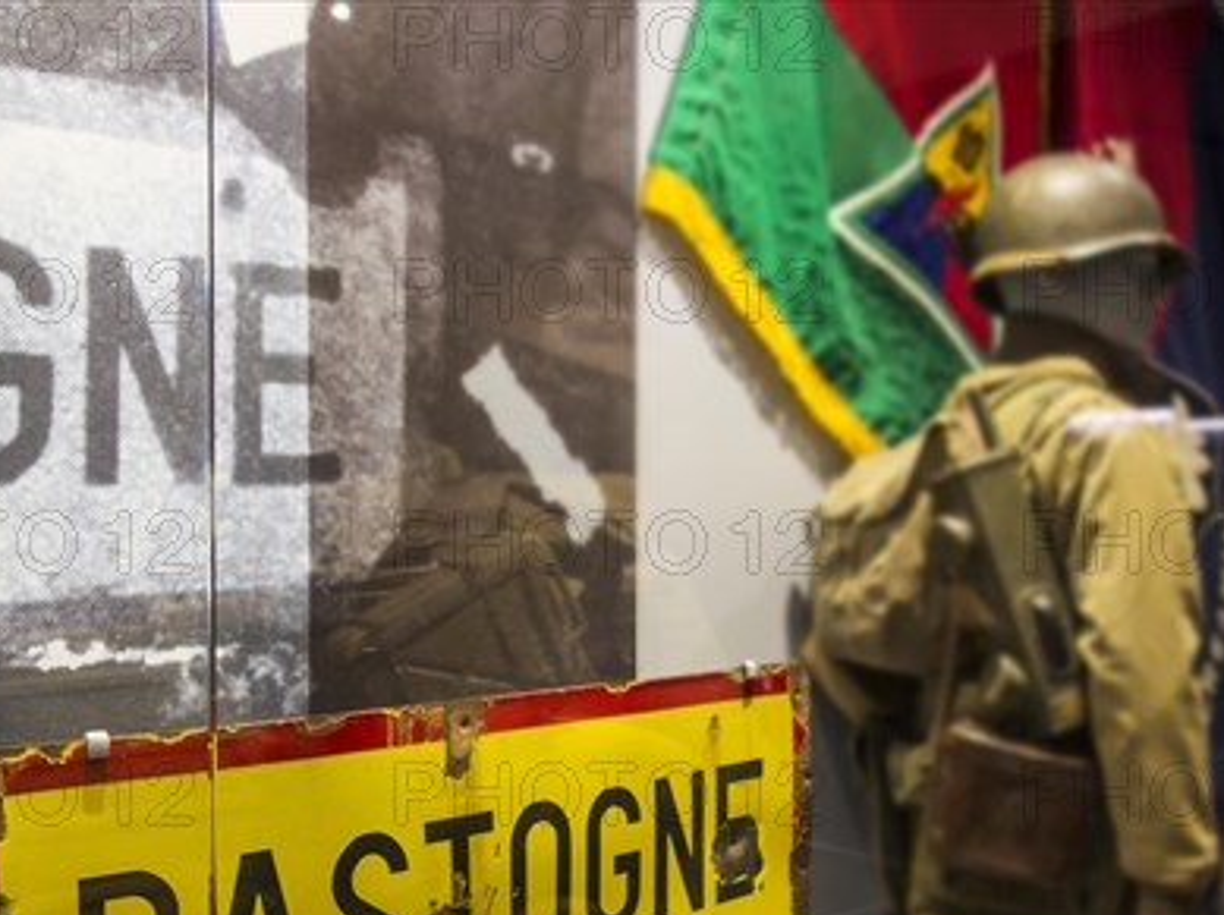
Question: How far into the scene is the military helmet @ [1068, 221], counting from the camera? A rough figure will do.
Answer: 104 inches

